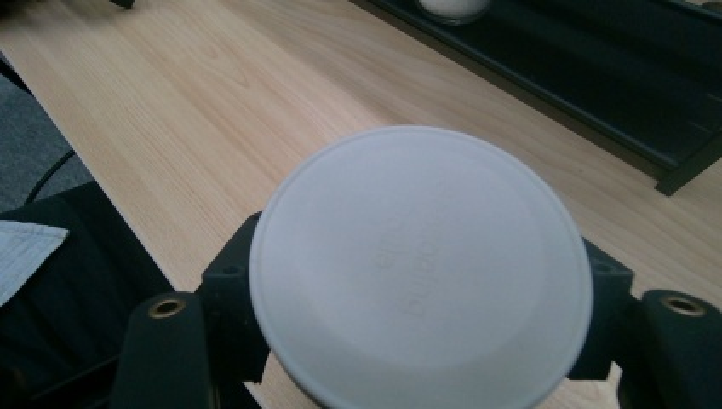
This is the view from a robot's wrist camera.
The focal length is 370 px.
Prompt: is point (581,195) nearer to camera compared to the lid near (421,270)
Response: no

Prompt: i need the depth for point (474,225)
Report lengths in centimeters. A rough figure will do. Leave out the unit.
Response: 7

Prompt: Check whether the distance from the camera to point (424,174) exceeds 5 cm.
Response: yes

